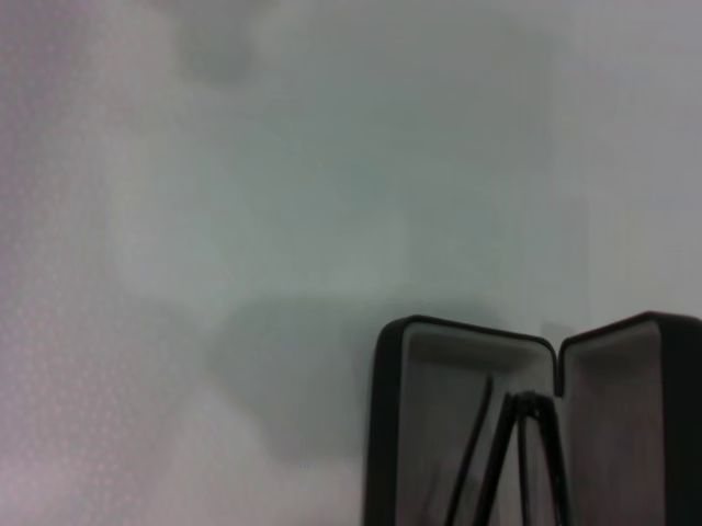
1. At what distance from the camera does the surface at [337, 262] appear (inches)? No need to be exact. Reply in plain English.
Relative to the camera, the surface at [337, 262] sits at a depth of 9 inches.
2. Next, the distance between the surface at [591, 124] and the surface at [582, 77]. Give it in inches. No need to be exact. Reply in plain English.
As the crow flies, the surface at [591, 124] to the surface at [582, 77] is 1 inch.
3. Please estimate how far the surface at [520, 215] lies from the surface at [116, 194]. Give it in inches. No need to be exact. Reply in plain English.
Measured point to point, the surface at [520, 215] and the surface at [116, 194] are 6 inches apart.
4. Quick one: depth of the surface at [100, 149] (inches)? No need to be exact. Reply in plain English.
The photo places the surface at [100, 149] at a depth of 8 inches.
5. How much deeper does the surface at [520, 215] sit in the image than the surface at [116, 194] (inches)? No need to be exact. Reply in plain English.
Along the optical axis, the surface at [520, 215] is offset behind the surface at [116, 194] by 3 inches.
